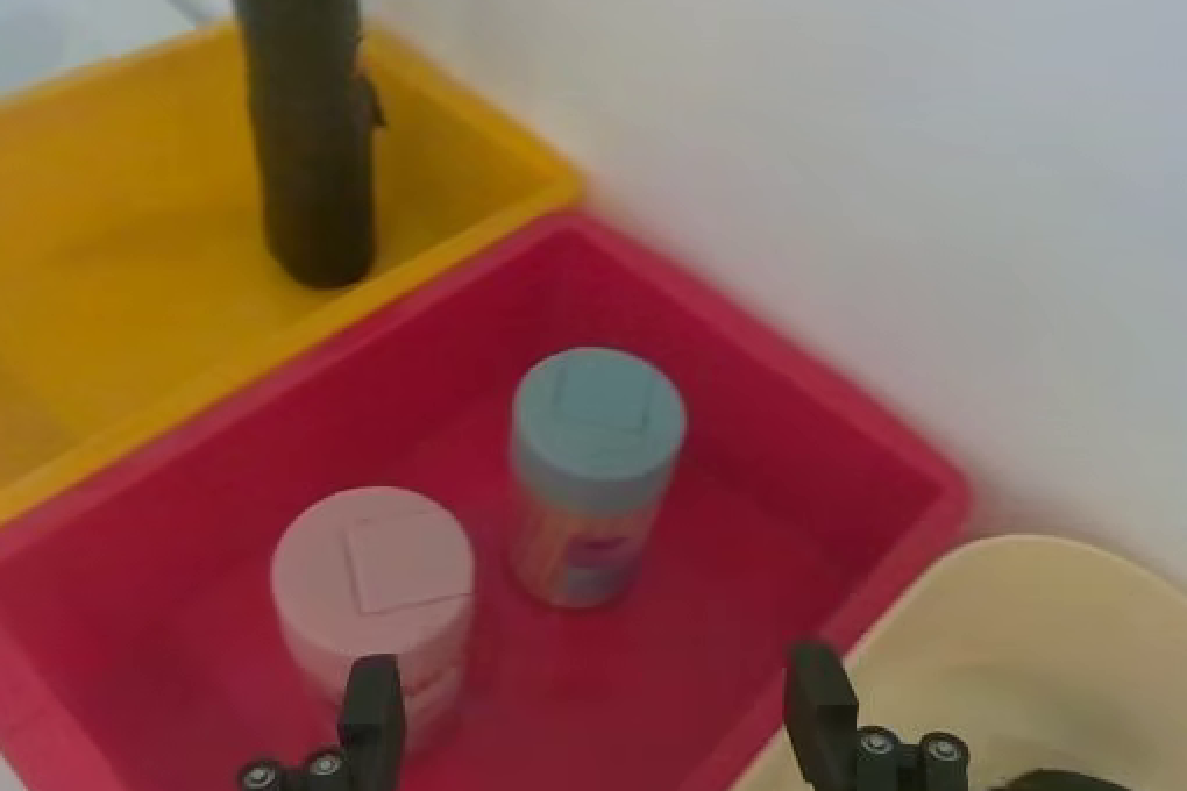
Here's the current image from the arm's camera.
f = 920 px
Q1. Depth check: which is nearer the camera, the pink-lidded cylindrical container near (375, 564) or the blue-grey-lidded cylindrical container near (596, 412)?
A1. the pink-lidded cylindrical container

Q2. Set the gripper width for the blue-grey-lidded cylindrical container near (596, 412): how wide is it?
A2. about 4 centimetres

